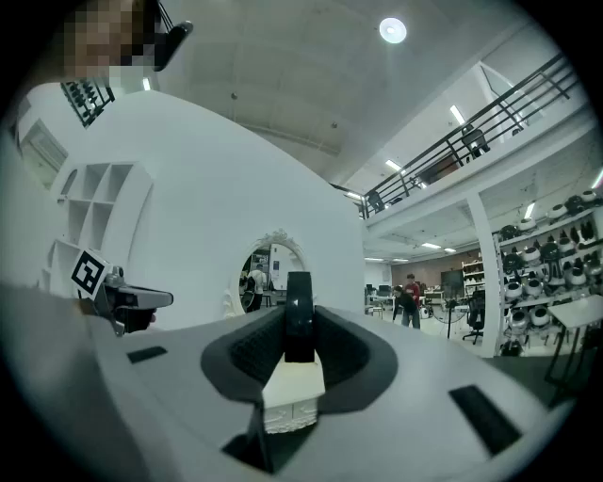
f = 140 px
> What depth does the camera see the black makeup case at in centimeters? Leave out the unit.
10
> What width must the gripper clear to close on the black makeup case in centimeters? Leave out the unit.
2
